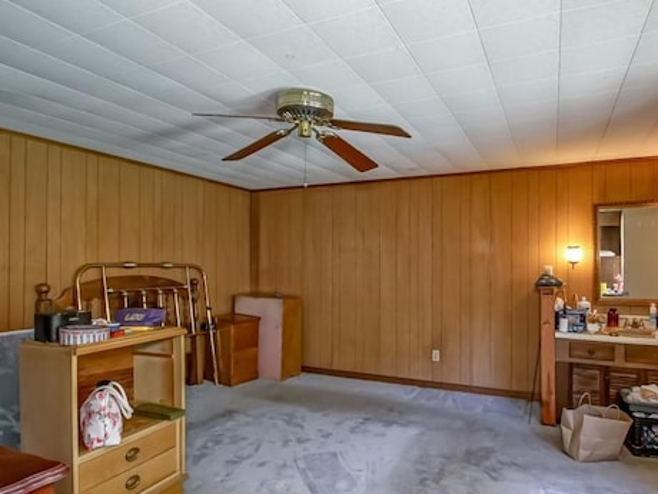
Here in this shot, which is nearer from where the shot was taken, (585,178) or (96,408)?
(96,408)

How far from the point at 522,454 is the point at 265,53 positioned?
3.08 m

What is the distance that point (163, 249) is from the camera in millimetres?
4940

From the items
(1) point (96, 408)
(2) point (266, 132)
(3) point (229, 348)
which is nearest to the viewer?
(1) point (96, 408)

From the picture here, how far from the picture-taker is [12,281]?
147 inches

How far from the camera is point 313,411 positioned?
406 cm

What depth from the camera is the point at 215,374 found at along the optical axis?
5.12m

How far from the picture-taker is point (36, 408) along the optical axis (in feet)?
7.49

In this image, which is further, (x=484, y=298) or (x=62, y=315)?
(x=484, y=298)

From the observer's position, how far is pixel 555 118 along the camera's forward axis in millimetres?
2872

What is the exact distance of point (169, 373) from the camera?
9.21 ft

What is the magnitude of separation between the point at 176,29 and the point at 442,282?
11.8 feet

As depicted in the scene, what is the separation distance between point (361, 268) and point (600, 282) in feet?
8.51

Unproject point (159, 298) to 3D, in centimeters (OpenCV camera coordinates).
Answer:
(-178, 56, 487)

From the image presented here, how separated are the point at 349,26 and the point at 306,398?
3.60 m

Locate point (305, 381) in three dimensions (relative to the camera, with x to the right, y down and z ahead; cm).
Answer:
(-26, 159, 516)

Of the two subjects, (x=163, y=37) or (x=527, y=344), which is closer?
(x=163, y=37)

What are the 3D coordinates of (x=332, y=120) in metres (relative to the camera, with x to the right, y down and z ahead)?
(0.03, -0.73, 2.57)

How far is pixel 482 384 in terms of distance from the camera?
14.5ft

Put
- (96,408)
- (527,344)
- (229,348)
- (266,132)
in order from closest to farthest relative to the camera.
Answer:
(96,408)
(266,132)
(527,344)
(229,348)

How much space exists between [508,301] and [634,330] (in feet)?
3.84

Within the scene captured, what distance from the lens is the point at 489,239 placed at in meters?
4.46

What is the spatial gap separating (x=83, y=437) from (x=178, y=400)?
0.58 metres
